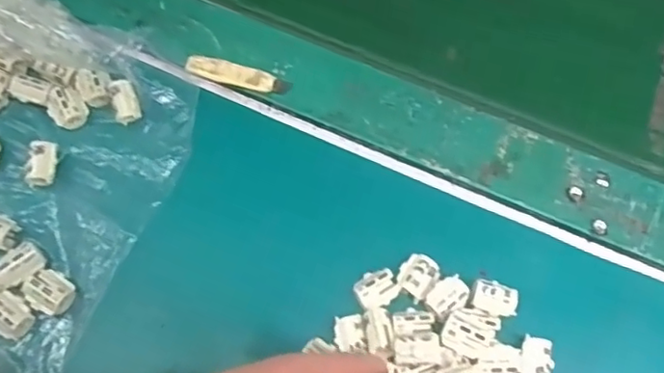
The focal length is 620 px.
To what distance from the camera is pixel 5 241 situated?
31.6cm

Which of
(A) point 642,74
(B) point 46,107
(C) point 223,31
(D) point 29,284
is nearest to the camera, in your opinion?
(D) point 29,284

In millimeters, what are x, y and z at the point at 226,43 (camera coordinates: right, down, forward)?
(-64, -86, 372)

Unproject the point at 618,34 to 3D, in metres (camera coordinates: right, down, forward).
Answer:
(0.207, -0.110, 0.438)

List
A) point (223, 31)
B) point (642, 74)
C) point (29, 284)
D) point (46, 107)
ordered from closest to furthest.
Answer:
1. point (29, 284)
2. point (46, 107)
3. point (223, 31)
4. point (642, 74)

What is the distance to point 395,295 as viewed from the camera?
0.32 meters

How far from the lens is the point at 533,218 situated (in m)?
0.34

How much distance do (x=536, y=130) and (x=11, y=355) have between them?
0.31 m

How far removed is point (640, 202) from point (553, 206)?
5.1 centimetres

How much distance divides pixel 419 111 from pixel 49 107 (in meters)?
0.21

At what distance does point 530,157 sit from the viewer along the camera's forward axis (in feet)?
1.17

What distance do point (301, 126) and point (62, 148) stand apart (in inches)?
5.17

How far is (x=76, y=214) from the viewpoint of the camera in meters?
0.33

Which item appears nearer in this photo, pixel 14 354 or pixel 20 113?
pixel 14 354

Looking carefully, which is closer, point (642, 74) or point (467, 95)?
point (467, 95)

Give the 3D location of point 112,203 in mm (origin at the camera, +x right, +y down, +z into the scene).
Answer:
(-115, 9, 324)

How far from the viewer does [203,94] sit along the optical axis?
1.112 ft

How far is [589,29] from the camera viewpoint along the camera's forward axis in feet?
1.44

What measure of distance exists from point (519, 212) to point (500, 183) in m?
0.02

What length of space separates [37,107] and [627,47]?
39.3cm

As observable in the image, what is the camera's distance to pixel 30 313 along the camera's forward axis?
12.02 inches

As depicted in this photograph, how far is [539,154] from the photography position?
35.8 cm

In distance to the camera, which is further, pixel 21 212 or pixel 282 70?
pixel 282 70
